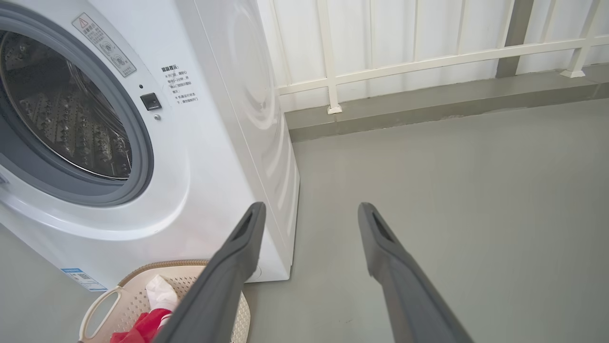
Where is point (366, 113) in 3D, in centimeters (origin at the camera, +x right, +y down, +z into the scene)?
(29.4, -26.0, 107.9)

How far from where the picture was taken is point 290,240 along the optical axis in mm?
598

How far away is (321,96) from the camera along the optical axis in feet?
3.799

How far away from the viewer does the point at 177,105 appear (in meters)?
0.305

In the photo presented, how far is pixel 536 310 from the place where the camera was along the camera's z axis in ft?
1.278

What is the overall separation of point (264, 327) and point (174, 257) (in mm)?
241

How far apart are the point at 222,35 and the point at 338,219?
52.5cm

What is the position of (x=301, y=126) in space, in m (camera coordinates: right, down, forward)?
(-0.004, -0.202, 1.086)

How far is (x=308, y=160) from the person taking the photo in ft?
3.177

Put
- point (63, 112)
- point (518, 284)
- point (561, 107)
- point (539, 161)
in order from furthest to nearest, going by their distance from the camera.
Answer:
point (561, 107) → point (539, 161) → point (63, 112) → point (518, 284)

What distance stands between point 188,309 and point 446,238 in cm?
63.0

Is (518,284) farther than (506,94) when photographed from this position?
No

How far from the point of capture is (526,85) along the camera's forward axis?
96.4 cm

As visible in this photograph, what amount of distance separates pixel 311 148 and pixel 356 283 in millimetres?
634

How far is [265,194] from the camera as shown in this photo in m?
0.452

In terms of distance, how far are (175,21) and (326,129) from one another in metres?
0.865

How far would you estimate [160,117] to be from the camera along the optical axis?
335 millimetres

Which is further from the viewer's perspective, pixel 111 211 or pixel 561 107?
pixel 561 107

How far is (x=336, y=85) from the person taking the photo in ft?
3.512

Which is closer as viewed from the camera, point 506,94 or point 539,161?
point 539,161

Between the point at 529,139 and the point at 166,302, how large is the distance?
1.151 metres

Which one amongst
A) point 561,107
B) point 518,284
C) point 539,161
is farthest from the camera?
point 561,107

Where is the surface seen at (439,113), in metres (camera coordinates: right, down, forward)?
(0.596, -0.246, 1.010)
